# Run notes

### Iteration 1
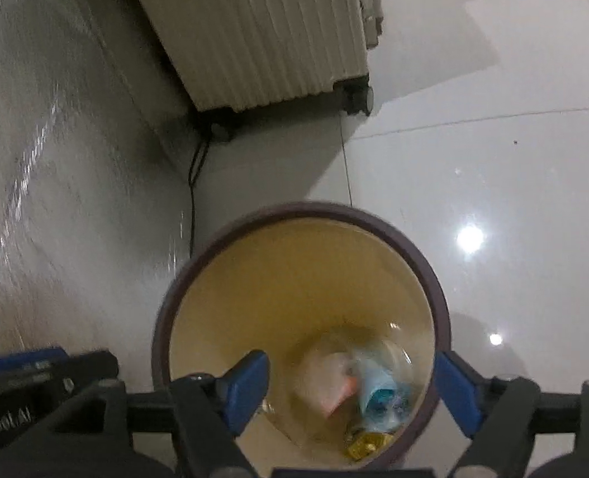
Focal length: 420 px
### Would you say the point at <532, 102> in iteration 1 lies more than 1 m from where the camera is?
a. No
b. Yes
a


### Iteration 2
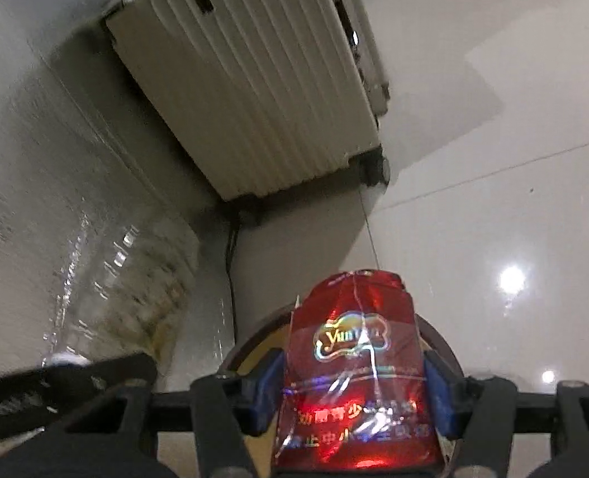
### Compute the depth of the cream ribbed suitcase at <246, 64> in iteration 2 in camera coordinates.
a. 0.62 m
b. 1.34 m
a

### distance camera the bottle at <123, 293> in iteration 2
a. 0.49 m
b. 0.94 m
a

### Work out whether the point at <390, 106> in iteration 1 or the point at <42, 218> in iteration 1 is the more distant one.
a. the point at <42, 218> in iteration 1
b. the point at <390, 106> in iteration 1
b

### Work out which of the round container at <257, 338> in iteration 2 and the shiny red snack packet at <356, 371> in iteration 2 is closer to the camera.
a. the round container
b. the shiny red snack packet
b

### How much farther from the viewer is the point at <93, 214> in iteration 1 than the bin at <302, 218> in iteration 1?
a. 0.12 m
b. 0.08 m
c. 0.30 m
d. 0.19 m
b

